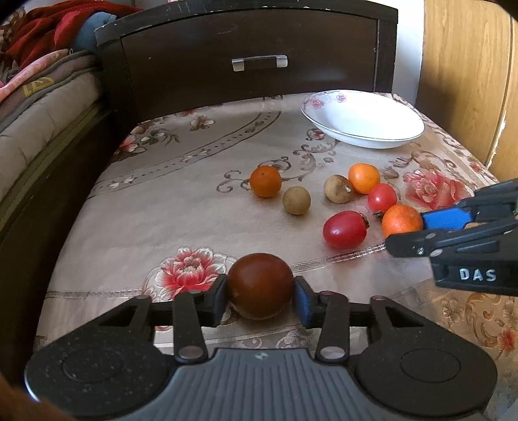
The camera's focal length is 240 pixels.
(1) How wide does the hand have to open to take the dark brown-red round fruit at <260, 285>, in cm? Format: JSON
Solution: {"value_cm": 3.7}
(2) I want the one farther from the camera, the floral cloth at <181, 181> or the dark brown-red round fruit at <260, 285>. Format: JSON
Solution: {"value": "floral cloth"}
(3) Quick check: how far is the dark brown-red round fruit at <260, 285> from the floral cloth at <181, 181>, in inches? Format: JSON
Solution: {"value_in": 7.2}
